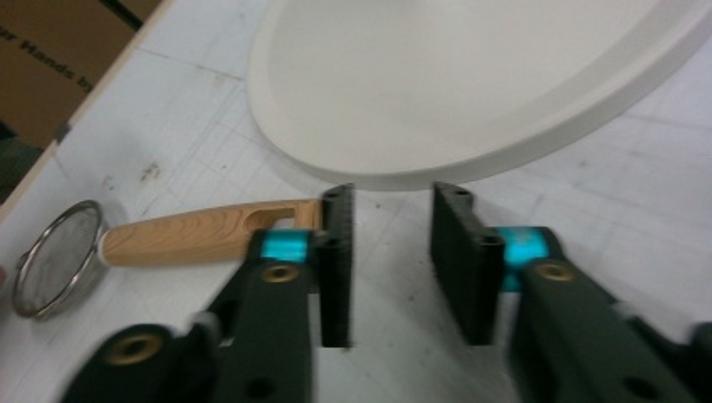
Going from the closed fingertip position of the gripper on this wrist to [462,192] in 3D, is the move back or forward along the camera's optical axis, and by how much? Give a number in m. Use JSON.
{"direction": "back", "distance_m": 0.022}

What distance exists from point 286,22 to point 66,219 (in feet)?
0.67

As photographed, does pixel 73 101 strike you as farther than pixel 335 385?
Yes

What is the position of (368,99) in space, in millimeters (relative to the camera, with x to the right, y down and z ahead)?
(5, -40, 144)

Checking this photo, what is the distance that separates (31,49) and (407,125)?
69.14 inches

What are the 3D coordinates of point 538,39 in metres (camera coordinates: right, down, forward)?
(0.059, -0.052, 0.117)

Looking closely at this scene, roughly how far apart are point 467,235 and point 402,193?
0.06 meters

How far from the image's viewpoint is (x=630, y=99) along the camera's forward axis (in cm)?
10.3

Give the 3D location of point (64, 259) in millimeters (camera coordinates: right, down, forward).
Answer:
(-186, 38, 232)

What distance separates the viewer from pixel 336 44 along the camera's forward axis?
17.2 cm

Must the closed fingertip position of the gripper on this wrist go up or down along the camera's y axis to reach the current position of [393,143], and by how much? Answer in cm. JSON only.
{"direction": "up", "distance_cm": 2.7}

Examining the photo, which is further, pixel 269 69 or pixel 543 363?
pixel 269 69

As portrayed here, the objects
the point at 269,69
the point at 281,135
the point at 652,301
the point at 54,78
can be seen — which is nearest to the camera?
the point at 652,301

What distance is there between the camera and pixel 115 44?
1.47 meters

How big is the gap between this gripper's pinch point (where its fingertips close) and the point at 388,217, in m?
0.02

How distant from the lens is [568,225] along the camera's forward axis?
0.327ft

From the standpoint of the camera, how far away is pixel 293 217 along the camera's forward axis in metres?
0.13

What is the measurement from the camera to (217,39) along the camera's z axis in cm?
26.7

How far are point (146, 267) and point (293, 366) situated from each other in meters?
0.17

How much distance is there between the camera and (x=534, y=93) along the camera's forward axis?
0.359 ft

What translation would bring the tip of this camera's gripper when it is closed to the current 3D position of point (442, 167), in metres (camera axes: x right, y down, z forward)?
(0.019, -0.017, 0.003)

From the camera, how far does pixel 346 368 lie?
0.368 feet

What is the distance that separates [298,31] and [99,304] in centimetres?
17.9

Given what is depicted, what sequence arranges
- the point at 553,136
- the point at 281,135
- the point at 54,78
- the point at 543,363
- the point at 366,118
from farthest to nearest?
the point at 54,78 > the point at 281,135 > the point at 366,118 > the point at 553,136 > the point at 543,363

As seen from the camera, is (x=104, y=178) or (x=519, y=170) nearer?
(x=519, y=170)

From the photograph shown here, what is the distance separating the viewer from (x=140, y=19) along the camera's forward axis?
148.0 cm

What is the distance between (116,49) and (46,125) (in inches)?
15.98
